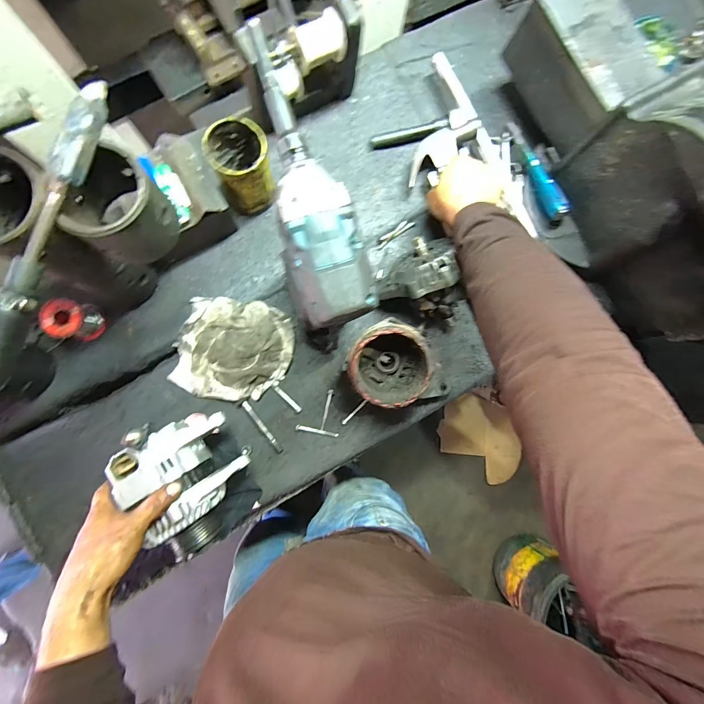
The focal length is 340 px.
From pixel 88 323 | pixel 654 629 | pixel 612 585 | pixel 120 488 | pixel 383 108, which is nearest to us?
pixel 654 629

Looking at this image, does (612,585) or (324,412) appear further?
(324,412)

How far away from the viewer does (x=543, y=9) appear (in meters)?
0.429

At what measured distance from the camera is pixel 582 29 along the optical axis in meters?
0.427

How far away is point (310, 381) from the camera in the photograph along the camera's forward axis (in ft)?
1.770

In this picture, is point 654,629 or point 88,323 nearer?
point 654,629

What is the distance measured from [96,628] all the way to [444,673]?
1.068ft

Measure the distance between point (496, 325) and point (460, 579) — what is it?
124.0 cm

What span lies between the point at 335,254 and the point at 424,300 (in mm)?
256

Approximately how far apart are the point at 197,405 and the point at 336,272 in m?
0.378

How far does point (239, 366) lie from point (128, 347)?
0.554 ft

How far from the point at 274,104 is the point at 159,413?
0.439 metres

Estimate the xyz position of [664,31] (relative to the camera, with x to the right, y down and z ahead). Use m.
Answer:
(0.454, -0.466, 0.499)

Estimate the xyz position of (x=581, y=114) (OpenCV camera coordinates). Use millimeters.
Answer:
(304, -315, 455)

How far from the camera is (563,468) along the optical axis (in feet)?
0.738

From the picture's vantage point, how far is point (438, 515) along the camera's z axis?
4.197ft

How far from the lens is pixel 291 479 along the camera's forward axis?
53.0 centimetres

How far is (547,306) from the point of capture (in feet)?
0.984

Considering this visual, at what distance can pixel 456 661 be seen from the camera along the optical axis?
0.213 meters

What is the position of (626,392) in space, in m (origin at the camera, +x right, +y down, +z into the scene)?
(0.188, 0.028, 0.235)

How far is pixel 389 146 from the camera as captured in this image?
56.1cm

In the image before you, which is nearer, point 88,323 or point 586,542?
point 586,542

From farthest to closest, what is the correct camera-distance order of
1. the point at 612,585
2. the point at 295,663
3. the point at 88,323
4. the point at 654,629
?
the point at 88,323 > the point at 295,663 > the point at 612,585 > the point at 654,629
